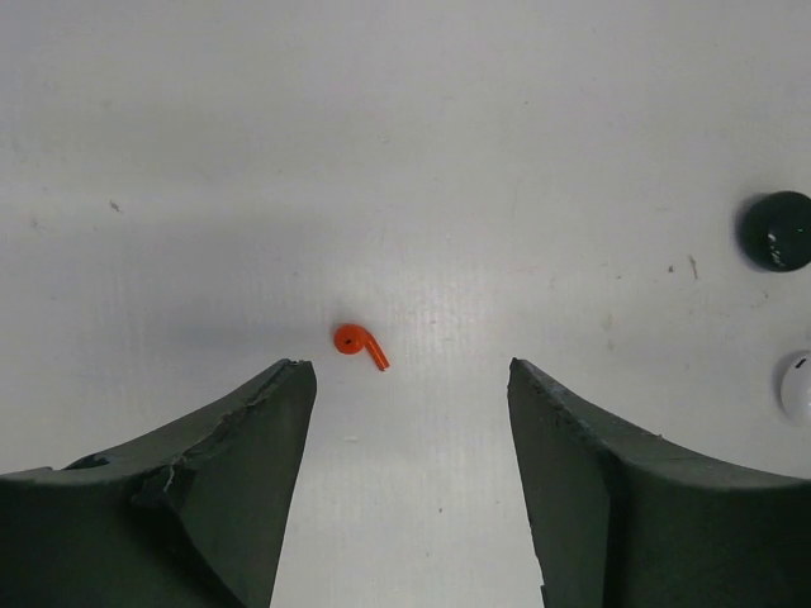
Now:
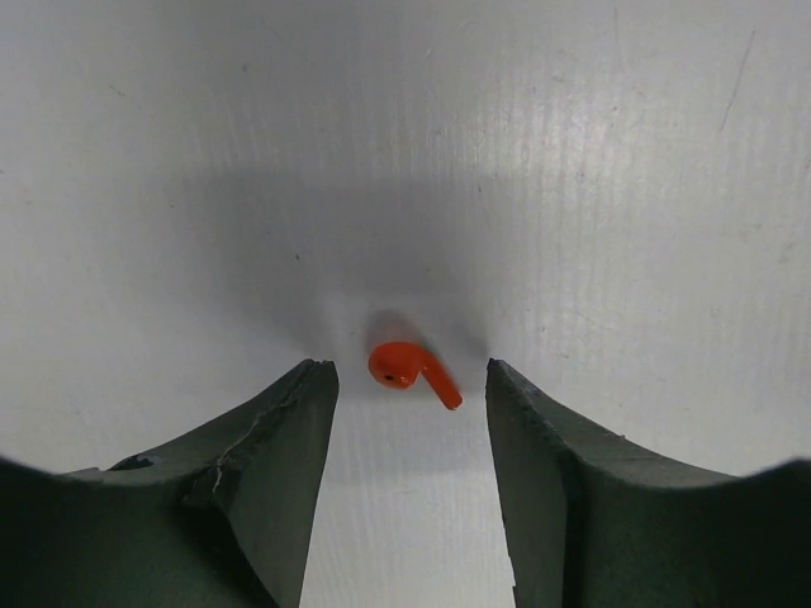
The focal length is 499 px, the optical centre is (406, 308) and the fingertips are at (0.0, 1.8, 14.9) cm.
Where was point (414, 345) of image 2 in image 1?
[362, 326]
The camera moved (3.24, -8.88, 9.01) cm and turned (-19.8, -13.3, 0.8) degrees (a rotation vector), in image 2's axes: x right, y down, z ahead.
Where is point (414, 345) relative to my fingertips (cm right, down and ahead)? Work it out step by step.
In image 1: (362, 326)
Lens distortion: small
With the camera's turn undone = (362, 326) rotated by (19.8, 13.3, -0.8) degrees = (479, 147)
Shift in y = 147 - 345 = -198 px
Pixels from centre = 147 - 308 = -161 px
Depth = (focal length * move down - pixels from centre * move ahead) / shift = (499 * (-8.88) - (-161) * 9.01) / (-198) = (-4431.12 - (-1450.61)) / (-198) = -2980.51 / (-198) = 15.1 cm
Right of the camera = (x - centre x) * depth / focal length = (414 - 406) * 15.1 / 499 = 0.2 cm
Down from the camera = (y - centre y) * depth / focal length = (345 - 308) * 15.1 / 499 = 1.1 cm
From the fingertips = (right, down, depth) - fingertips = (0.2, 1.1, 15.1) - (0.0, 1.8, 14.9) = (0.2, -0.7, 0.2) cm
Between the fingers? maybe
